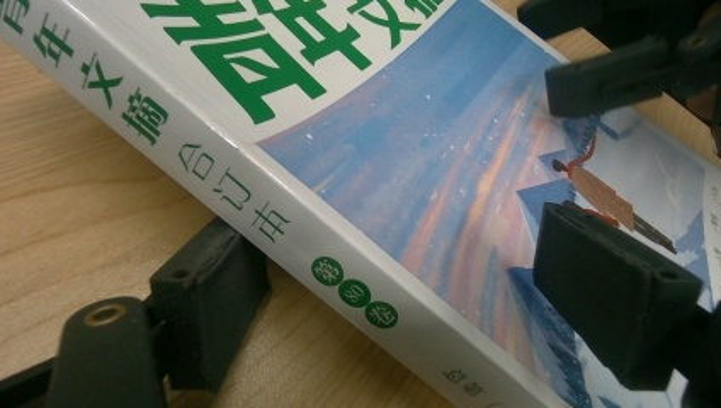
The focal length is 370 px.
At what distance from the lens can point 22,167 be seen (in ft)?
0.32

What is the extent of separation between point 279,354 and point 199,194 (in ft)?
0.15

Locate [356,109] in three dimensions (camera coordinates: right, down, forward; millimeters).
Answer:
(-2, -26, 101)

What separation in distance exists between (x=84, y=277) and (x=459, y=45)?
0.16 metres

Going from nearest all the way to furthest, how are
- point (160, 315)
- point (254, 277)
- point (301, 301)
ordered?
point (160, 315) < point (254, 277) < point (301, 301)

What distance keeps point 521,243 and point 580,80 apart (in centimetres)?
8.4

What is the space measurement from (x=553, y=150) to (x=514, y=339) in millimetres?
93

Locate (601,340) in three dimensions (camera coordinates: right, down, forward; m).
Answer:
(0.046, 0.027, 0.071)

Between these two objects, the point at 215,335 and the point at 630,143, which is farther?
the point at 630,143

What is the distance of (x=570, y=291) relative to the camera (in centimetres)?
7.9

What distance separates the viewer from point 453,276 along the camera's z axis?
88 millimetres

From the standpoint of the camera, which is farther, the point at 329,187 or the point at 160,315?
the point at 329,187

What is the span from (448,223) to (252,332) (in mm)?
58

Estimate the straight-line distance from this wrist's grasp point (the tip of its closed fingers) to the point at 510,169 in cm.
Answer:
4.8

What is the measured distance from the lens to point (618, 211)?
0.471 feet

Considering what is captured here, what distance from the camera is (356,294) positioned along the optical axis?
74 millimetres

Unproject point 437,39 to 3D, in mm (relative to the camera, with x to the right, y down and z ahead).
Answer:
(32, -70, 156)

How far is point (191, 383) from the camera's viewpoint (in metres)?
0.07

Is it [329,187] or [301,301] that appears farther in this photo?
[301,301]

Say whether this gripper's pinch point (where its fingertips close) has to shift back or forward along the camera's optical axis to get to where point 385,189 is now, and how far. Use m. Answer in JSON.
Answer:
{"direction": "back", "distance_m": 0.022}

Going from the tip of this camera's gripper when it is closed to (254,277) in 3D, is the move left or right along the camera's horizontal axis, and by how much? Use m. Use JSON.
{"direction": "left", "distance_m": 0.034}

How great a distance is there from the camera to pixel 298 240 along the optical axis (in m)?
0.07

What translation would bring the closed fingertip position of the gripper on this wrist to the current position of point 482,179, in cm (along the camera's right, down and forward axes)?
(2.8, -1.5, 0.1)

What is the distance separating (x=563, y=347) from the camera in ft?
0.29

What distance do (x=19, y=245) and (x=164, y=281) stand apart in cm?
5.6

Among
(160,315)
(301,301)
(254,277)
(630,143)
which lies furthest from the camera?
(630,143)

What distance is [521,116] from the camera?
154 mm
